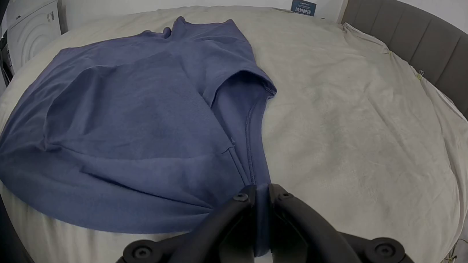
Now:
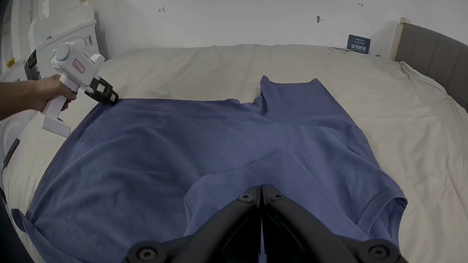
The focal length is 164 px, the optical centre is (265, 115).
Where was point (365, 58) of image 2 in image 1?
[305, 17]
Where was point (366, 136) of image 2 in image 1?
[256, 49]
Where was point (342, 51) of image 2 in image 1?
[283, 11]
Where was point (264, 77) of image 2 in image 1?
[180, 17]
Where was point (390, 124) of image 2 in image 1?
[292, 47]
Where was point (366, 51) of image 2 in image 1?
[311, 15]
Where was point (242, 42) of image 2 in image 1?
[187, 6]
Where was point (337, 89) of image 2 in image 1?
[249, 27]
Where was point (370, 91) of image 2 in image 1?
[287, 30]
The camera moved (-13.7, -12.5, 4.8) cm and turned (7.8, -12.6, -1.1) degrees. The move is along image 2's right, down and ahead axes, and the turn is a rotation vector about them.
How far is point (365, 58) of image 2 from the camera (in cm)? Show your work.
Same point in image 1: (305, 17)
Lens distortion: too large to triangulate
Estimated depth ≈ 74.1 cm
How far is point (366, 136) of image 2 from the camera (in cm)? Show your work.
Same point in image 1: (256, 49)
Lens distortion: too large to triangulate
Estimated depth ≈ 26.8 cm
